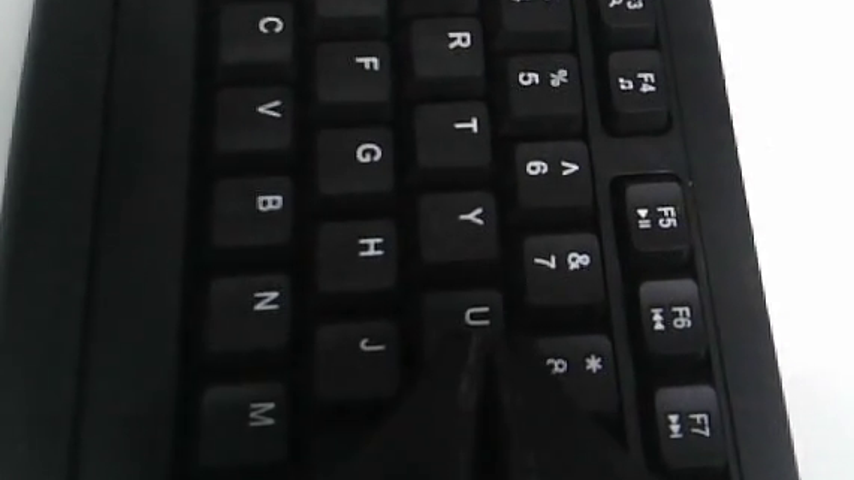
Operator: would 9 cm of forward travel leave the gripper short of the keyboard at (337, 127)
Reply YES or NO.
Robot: NO
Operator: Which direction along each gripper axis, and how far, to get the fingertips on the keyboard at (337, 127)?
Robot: left: 1.1 in, up: 1.5 in, forward: 1.6 in
